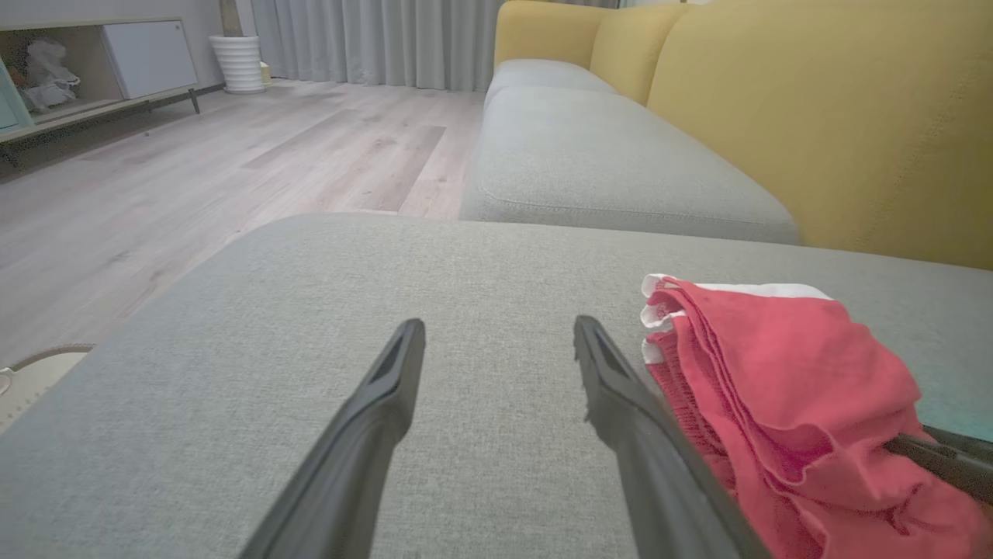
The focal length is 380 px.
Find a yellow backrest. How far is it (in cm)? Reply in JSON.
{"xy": [832, 90], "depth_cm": 61.1}
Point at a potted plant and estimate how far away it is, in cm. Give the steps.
Location: (236, 47)
Opposite edges: (215, 54), (259, 40)
Span in the image = √((259 - 215)² + (54 - 40)²) = 46 px
Real span ≈ 32.0 cm
Depth = focal length × real span / span in the image = 380 × 32.0 / 46 = 264.3 cm
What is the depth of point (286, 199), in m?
1.319
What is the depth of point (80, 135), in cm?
177.4
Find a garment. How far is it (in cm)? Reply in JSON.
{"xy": [791, 393], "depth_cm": 17.9}
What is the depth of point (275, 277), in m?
0.319
